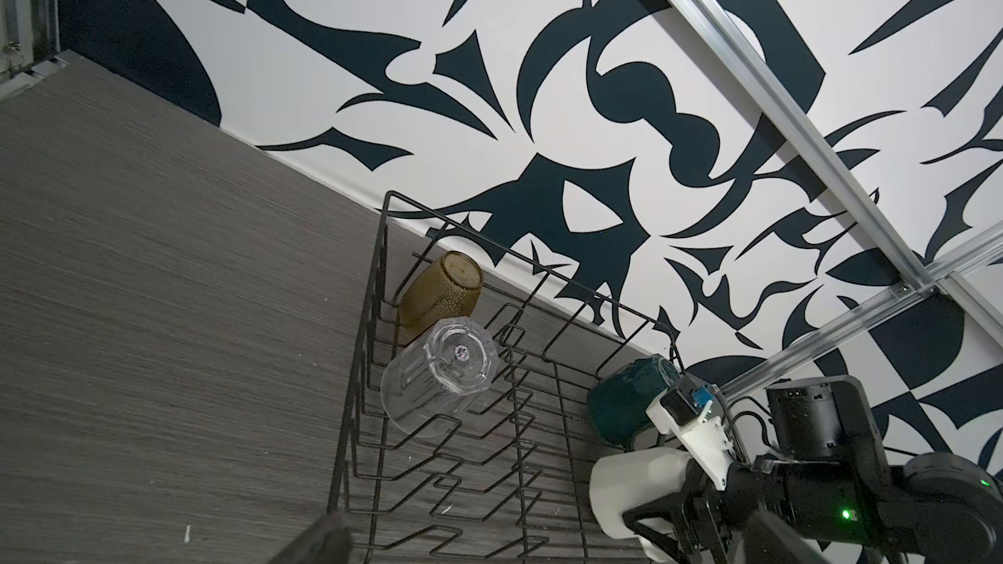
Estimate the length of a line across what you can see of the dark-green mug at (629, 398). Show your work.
True span ≈ 12.8 cm
Edges: (598, 434), (664, 358)
Span in pixels = sqrt((664 - 598)^2 + (434 - 358)^2) = 101 px
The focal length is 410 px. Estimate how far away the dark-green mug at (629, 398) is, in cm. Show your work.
Distance = focal length * true span / span in pixels = 410 * 12.8 / 101 = 52.0 cm
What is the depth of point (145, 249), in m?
0.346
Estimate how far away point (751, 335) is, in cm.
87.3
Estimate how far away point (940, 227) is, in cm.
70.1
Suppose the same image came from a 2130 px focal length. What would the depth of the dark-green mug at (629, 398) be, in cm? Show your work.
Distance = focal length * true span / span in pixels = 2130 * 12.8 / 101 = 269.9 cm
